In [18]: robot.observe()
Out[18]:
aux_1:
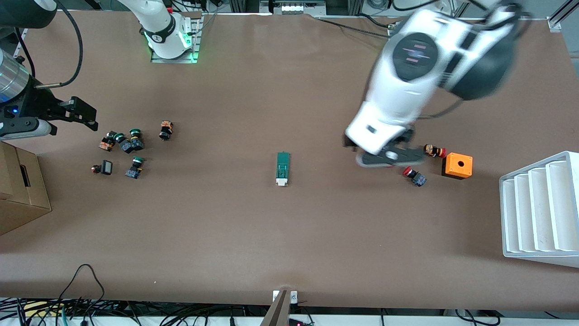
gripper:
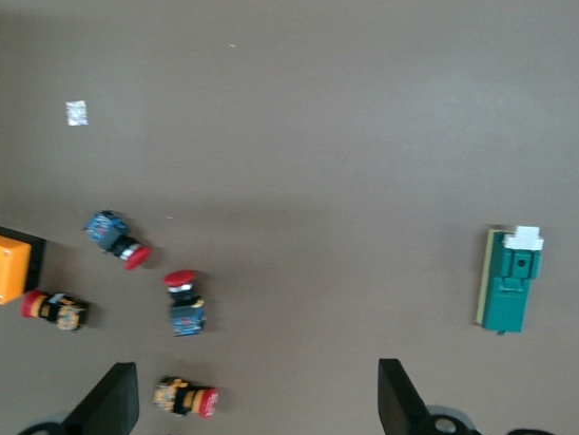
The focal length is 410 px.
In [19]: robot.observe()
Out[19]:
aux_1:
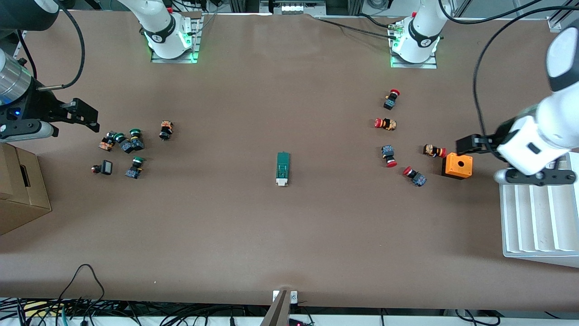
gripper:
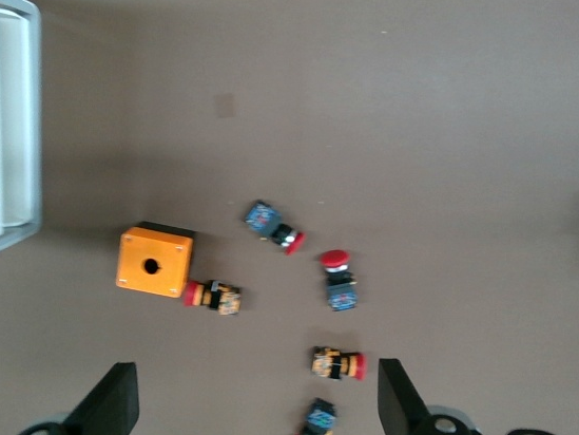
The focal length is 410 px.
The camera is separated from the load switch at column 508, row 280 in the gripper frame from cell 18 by 47 centimetres.
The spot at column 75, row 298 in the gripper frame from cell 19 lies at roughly 58 centimetres from the camera.
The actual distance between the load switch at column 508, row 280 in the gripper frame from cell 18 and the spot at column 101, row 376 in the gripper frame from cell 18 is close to 54 centimetres.
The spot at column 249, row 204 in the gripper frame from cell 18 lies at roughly 51 centimetres from the camera.
